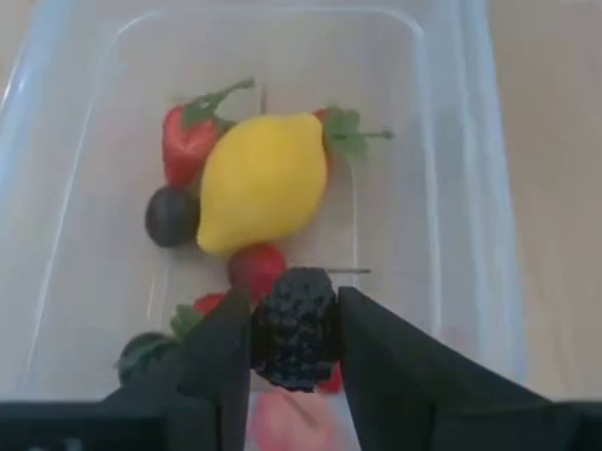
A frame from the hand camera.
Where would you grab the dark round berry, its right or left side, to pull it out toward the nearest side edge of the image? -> left
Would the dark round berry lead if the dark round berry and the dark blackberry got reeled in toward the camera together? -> no
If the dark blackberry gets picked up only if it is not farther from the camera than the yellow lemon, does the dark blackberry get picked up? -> yes
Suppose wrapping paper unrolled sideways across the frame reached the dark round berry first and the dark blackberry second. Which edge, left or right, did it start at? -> left
